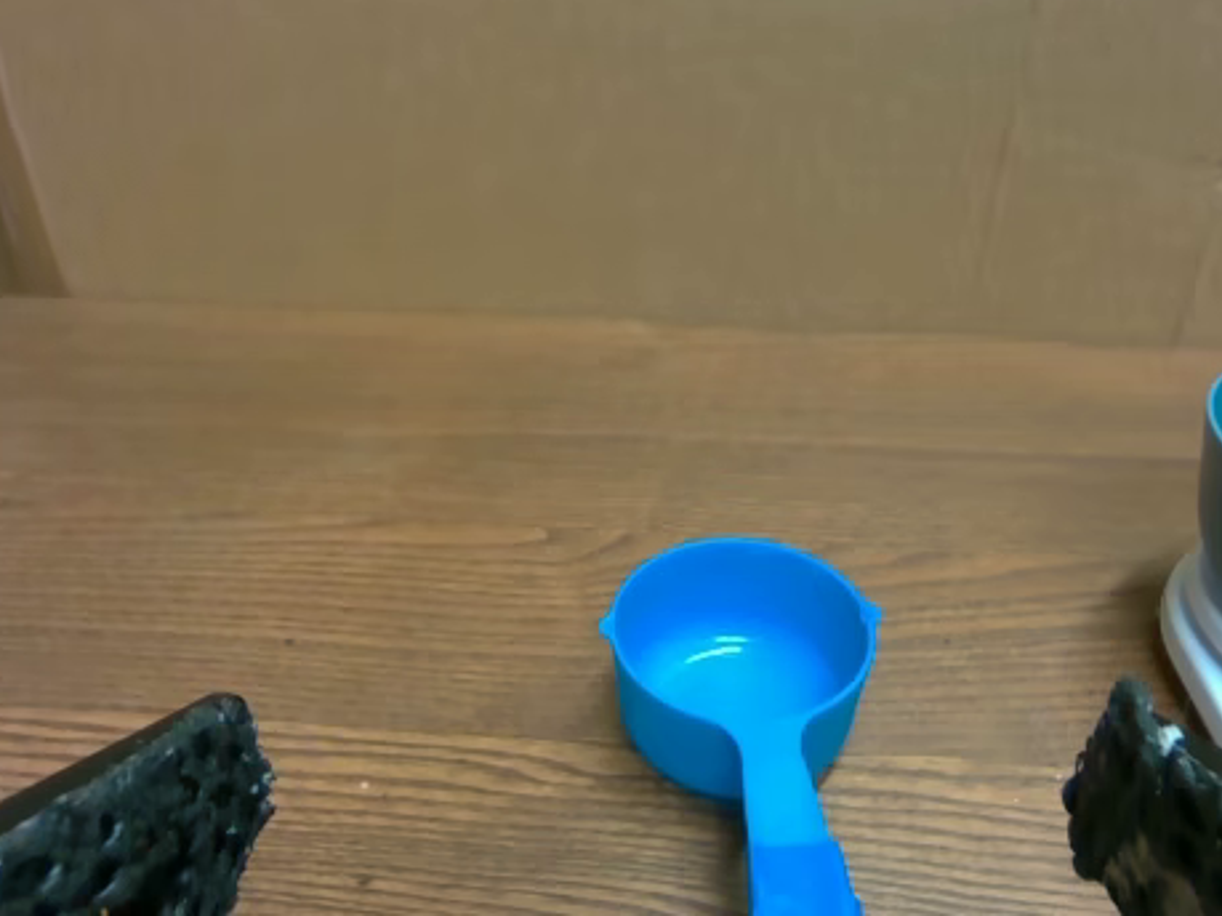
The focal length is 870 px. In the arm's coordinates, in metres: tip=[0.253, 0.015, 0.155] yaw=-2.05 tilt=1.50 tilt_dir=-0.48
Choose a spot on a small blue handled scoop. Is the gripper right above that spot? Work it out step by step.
Small blue handled scoop: at (741, 669)
Going straight down, the gripper lands: below the picture
Gap right in the picture: about 0.025 m
Gap up in the picture: about 0.167 m
Picture right, in the arm's axes = (cos(yaw), sin(yaw)) = (cos(-2.05), sin(-2.05)) = (-0.461, -0.887)
Picture up, in the arm's axes = (-sin(yaw), cos(yaw)) = (0.887, -0.461)
Move = gap right * picture right + gap up * picture up = 0.025 * (-0.461, -0.887) + 0.167 * (0.887, -0.461) = (0.137, -0.099) m
Target = tip + move = (0.253, 0.015) + (0.137, -0.099) = (0.390, -0.084) m
Distance to move = sqrt(0.137^2 + (-0.099)^2) = 0.169 m
Lined up (within 0.02 m)? 0.169 >= 0.02, so no
